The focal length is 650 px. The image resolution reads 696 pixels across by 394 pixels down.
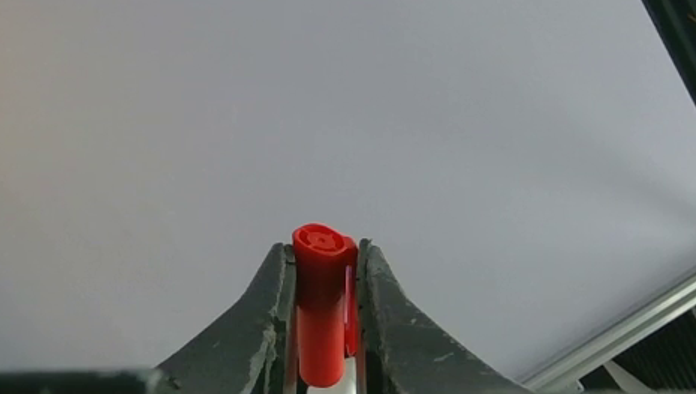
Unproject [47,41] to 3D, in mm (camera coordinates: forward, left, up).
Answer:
(751, 360, 186)

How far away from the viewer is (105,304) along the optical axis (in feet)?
2.63

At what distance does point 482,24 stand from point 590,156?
0.734 ft

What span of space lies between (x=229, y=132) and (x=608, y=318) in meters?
0.56

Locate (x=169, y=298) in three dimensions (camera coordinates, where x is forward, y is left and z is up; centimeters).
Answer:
(81.2, 22.5, -12.8)

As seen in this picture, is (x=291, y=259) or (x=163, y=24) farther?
(x=163, y=24)

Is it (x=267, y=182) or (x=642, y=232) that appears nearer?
(x=267, y=182)

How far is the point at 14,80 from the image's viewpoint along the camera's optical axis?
753mm

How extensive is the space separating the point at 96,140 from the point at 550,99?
0.57 metres

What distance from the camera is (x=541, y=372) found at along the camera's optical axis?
88.3 centimetres

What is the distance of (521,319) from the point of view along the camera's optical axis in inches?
34.41

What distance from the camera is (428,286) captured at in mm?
852

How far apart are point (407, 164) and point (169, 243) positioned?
12.39 inches

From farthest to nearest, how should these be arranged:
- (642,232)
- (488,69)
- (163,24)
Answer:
1. (642,232)
2. (488,69)
3. (163,24)

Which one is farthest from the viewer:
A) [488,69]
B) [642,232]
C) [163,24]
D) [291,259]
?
[642,232]

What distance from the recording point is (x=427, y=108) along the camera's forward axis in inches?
32.17

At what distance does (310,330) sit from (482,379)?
0.250 ft

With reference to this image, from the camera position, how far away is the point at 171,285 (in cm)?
81.0

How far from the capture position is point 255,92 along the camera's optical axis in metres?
0.79

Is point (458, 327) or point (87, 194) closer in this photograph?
point (87, 194)

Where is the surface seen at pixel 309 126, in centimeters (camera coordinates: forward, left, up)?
(80.3, 4.9, 8.8)

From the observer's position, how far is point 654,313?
88.6 centimetres

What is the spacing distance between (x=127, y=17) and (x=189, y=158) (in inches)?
7.23
